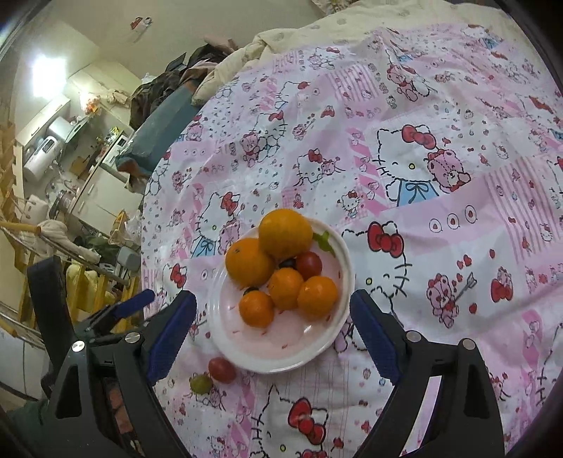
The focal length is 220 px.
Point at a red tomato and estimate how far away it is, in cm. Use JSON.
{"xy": [308, 263], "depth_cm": 23.9}
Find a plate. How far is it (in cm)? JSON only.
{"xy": [292, 341], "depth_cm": 21.8}
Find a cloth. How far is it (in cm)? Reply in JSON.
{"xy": [331, 132], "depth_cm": 30.5}
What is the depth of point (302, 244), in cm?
24.2
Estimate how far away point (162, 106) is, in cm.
55.5
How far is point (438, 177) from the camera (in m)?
0.188
